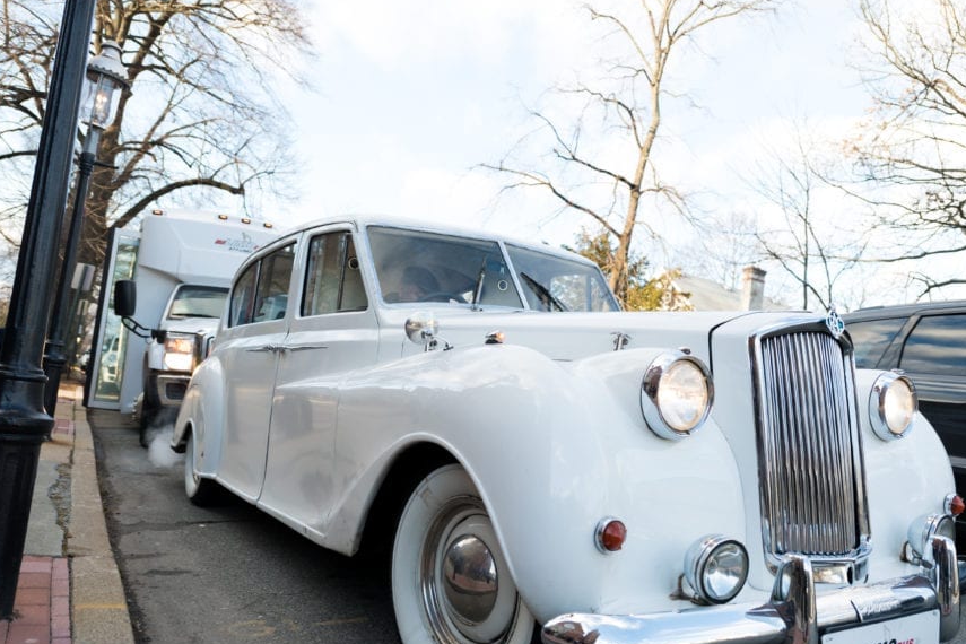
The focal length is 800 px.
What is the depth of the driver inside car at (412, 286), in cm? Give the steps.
Endpoints: (384, 289), (440, 288)
Physical size ≈ 27.9 cm
Size in pixels = sqrt((440 - 384)^2 + (289 - 288)^2) = 56 px
Depth = focal length * physical size / size in pixels = 800 * 27.9 / 56 = 398.6 cm
